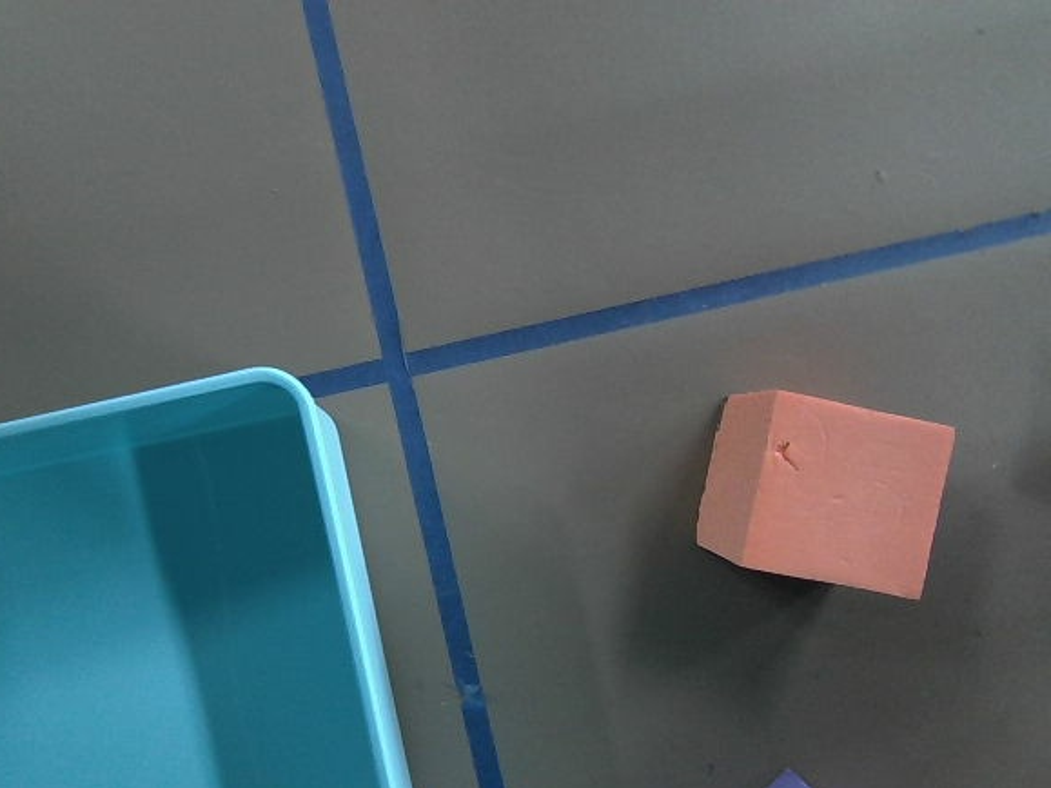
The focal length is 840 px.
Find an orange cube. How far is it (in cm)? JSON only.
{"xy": [826, 491], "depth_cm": 28.8}
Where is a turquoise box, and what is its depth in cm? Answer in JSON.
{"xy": [124, 636], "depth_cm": 33.7}
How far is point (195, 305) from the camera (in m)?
0.34
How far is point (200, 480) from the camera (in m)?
0.34
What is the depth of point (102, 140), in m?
0.33
